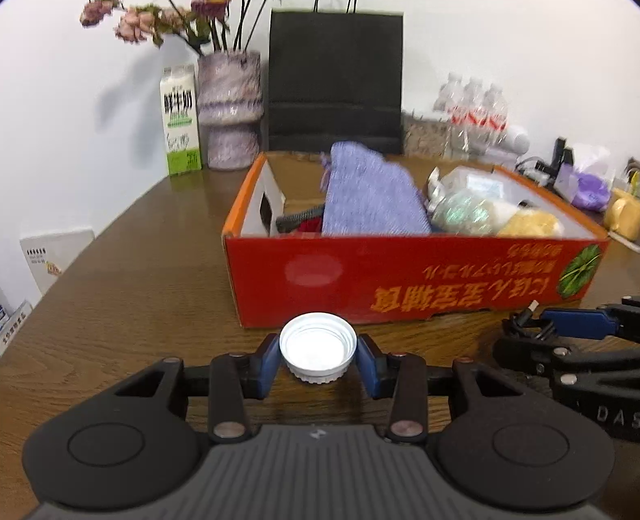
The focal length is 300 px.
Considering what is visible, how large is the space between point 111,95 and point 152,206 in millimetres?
450

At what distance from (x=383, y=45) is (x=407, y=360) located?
1.884 feet

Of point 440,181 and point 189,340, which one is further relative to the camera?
point 440,181

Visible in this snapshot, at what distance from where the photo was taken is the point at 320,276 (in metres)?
0.175

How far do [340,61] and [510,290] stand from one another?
0.496 metres

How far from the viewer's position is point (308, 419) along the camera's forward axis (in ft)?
0.478

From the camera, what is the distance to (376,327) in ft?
0.667

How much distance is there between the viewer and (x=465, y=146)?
1.851 ft

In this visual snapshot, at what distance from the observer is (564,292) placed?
0.210 m

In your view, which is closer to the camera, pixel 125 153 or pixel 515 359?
pixel 515 359

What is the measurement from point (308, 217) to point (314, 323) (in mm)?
127

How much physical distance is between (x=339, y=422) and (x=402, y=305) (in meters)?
0.087

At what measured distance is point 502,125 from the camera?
596mm

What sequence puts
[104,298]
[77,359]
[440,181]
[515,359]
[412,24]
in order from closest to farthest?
[515,359] → [77,359] → [104,298] → [440,181] → [412,24]

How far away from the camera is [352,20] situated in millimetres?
437

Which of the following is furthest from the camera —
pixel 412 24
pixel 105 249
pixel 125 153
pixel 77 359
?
pixel 125 153

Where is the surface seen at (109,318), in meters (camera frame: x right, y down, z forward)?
(-0.174, 0.047, 0.203)

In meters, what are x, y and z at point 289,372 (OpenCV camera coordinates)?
(-0.018, 0.067, 0.173)

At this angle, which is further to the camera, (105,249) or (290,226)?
(105,249)

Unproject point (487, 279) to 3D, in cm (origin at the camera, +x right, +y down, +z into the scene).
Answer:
(11.6, 1.3, 18.8)

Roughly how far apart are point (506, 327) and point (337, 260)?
0.399 ft

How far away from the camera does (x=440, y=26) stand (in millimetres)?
514

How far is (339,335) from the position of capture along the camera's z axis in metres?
0.153
